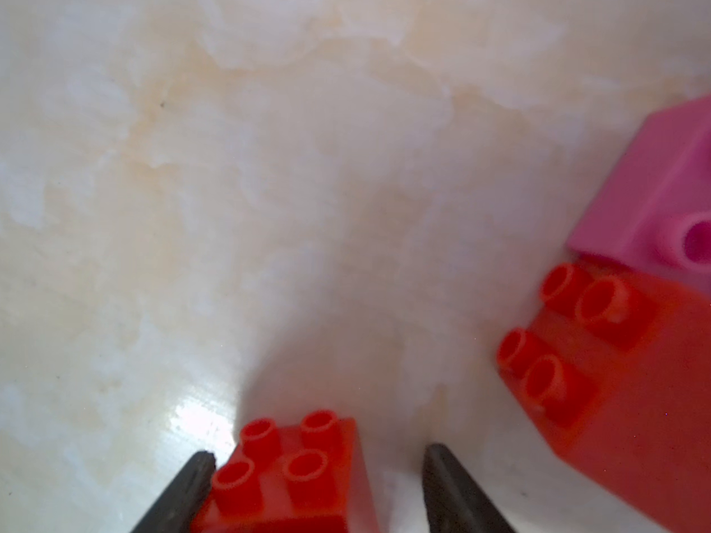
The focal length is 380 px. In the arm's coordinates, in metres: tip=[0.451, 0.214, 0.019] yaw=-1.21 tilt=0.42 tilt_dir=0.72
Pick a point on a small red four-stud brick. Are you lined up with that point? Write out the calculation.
Small red four-stud brick: at (291, 510)
Going straight down, the gripper lands at: (321, 471)
Offset right in the image ≈ -0.002 m
Offset up in the image ≈ 0.009 m, after correcting for the viewing angle (in raw pixels, the point is below the landing spot)
Image right, in the arm's axes = (cos(yaw), sin(yaw)) = (cos(-1.21), sin(-1.21)) = (0.353, -0.936)
Image up, in the arm's axes = (-sin(yaw), cos(yaw)) = (0.936, 0.353)
Move = offset right · image right + offset up · image up = -0.002 · (0.353, -0.936) + 0.009 · (0.936, 0.353) = (0.008, 0.005) m
New position = tip + move = (0.451, 0.214) + (0.008, 0.005) = (0.459, 0.219) m
Distance to move = √(0.008² + 0.005²) = 0.009 m
Lined up (within 0.02 m)? 0.009 < 0.02, so yes
